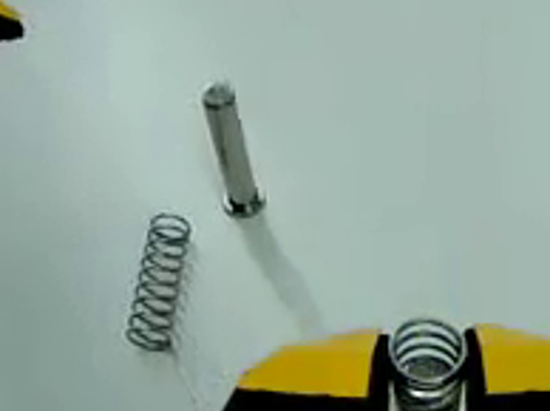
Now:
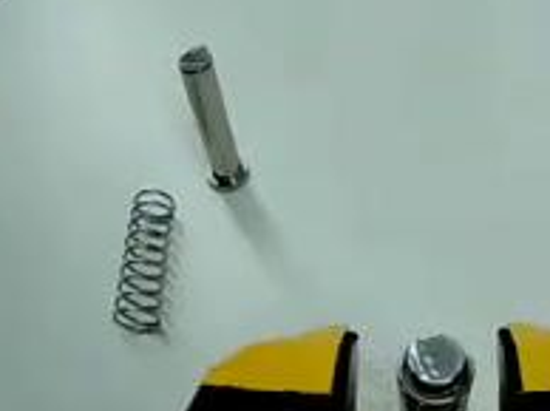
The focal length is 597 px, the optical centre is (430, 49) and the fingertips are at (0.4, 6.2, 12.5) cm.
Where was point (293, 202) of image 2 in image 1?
[307, 228]
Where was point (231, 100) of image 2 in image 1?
[250, 134]
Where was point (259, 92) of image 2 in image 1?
[278, 121]
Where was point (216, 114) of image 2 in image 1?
[236, 147]
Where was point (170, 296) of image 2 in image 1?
[181, 316]
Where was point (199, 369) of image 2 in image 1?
[232, 374]
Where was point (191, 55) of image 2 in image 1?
[214, 90]
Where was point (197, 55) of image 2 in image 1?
[220, 91]
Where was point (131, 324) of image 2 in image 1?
[143, 342]
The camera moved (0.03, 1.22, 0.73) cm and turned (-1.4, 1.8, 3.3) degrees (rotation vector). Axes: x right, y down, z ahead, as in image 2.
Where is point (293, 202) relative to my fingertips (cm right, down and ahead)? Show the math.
In image 1: (307, 228)
Lens distortion: too large to triangulate
Depth ≈ 20.9 cm
Right of the camera ≈ -5.0 cm
Down from the camera ≈ 5.6 cm
From the fingertips = (right, down, depth) - fingertips = (-5.0, 5.6, 20.9) - (0.4, 6.2, 12.5) = (-5.4, -0.6, 8.4) cm
Between the fingers? no
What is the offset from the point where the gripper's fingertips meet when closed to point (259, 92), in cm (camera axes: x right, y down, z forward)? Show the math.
In image 1: (278, 121)
Lens distortion: too large to triangulate
Depth ≈ 25.8 cm
Right of the camera ≈ -7.6 cm
Down from the camera ≈ 1.9 cm
From the fingertips = (right, down, depth) - fingertips = (-7.6, 1.9, 25.8) - (0.4, 6.2, 12.5) = (-8.0, -4.3, 13.3) cm
Between the fingers? no
